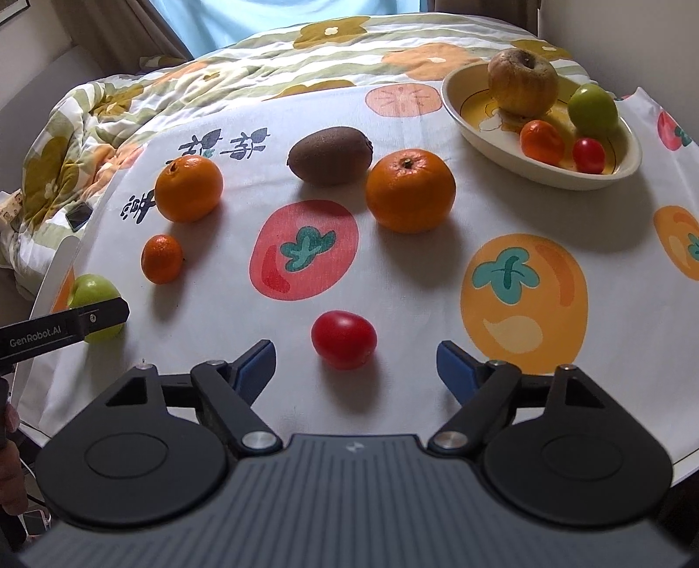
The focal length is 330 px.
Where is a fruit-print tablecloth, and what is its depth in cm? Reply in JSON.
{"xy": [437, 280], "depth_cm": 19.7}
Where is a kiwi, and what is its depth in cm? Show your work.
Location: (330, 154)
Endpoints: (286, 163), (373, 151)
Size in the image = √((373 − 286)² + (163 − 151)²) = 88 px
Real size ≈ 6.7 cm
Distance from the camera = focal length × real size / size in the image = 330 × 6.7 / 88 = 25.1 cm
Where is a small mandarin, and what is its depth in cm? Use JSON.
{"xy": [162, 259], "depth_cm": 20.8}
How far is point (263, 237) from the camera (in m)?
0.23
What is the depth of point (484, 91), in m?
0.29
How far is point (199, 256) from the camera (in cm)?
23.6
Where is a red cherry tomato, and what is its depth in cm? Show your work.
Location: (344, 339)
Endpoints: (311, 330), (374, 351)
Size in the image = √((374 − 311)² + (351 − 330)²) = 66 px
Real size ≈ 3.5 cm
Distance from the camera = focal length × real size / size in the image = 330 × 3.5 / 66 = 17.5 cm
